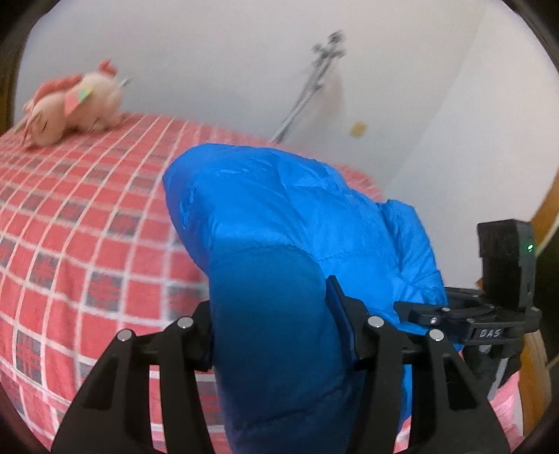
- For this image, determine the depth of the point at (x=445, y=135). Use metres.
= 1.027
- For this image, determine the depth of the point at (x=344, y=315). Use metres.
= 0.082
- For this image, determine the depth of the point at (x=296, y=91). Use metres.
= 0.912
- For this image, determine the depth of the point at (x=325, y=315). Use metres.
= 0.090
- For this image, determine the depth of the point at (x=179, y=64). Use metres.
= 0.682
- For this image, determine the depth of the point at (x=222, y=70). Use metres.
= 0.763
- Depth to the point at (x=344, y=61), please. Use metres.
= 0.816
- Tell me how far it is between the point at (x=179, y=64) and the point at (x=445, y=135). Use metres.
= 1.635
